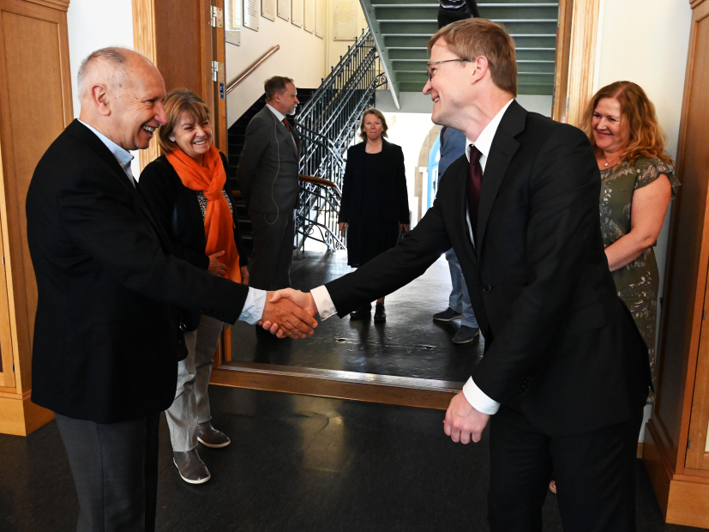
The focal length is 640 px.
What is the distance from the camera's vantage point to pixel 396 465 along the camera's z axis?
9.58ft

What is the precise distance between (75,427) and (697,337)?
216cm

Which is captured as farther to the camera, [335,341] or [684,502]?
[335,341]

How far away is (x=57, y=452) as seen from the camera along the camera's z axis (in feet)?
9.98

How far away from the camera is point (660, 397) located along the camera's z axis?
2877 millimetres

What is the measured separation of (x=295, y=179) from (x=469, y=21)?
3294 mm

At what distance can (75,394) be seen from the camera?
5.36ft

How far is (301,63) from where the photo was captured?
40.4ft

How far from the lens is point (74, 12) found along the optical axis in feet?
11.0

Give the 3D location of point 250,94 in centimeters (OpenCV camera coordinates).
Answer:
(-163, -268, 1015)

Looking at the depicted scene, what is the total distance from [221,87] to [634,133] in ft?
7.56

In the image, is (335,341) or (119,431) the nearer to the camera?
(119,431)

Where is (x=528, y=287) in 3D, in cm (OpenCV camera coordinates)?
(37, 4, 136)

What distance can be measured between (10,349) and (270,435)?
1.35 meters

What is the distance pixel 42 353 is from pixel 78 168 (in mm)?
490

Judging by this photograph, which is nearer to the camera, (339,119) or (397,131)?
(339,119)

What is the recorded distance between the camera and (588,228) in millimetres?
1364

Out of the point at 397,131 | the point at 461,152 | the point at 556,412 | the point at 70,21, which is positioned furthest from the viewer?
the point at 397,131

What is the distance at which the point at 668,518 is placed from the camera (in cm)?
252

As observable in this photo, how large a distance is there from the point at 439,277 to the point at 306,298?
5258mm

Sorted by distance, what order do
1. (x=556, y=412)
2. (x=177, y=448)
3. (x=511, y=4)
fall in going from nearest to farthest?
(x=556, y=412) → (x=177, y=448) → (x=511, y=4)

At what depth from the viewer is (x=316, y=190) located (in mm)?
8851

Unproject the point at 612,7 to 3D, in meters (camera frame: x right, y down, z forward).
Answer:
(1.11, -1.12, 2.75)
